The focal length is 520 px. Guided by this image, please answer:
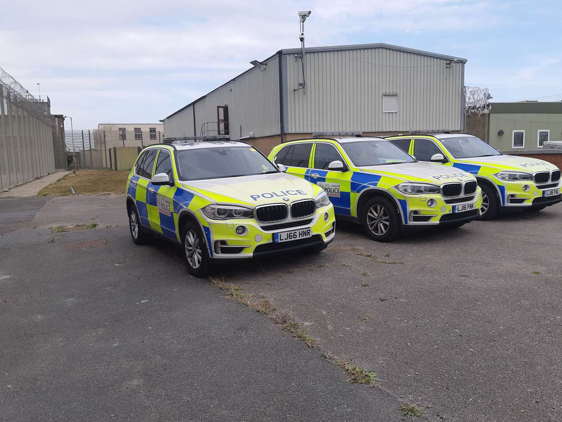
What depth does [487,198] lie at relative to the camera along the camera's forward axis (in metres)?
10.1

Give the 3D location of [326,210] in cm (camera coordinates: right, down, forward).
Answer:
(60, -1, 686)

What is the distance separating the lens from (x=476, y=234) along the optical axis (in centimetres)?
872

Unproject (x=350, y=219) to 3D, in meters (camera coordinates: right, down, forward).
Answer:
(1.21, 0.15, 9.00)

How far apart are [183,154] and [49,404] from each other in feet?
15.4

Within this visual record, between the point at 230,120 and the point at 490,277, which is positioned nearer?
the point at 490,277

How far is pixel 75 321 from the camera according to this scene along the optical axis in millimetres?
5091

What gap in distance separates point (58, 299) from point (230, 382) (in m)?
3.10

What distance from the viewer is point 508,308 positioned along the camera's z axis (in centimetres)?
492

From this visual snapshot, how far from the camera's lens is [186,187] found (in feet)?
22.4

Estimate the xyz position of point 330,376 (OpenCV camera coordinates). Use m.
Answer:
(0.36, 1.19, 3.68)

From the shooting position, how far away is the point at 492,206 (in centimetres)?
1004

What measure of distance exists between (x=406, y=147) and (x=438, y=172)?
9.39 ft

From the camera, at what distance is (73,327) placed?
4933 mm

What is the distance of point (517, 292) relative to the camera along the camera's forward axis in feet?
17.7

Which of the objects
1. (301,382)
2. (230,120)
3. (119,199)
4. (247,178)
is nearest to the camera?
(301,382)

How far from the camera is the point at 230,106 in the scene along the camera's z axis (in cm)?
2840

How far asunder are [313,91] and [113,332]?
17.1m

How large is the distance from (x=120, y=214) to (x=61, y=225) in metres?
1.81

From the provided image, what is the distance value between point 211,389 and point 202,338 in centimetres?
95

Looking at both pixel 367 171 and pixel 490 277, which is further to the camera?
pixel 367 171

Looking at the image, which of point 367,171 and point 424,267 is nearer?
point 424,267

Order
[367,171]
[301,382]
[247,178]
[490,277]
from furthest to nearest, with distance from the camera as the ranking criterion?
[367,171]
[247,178]
[490,277]
[301,382]
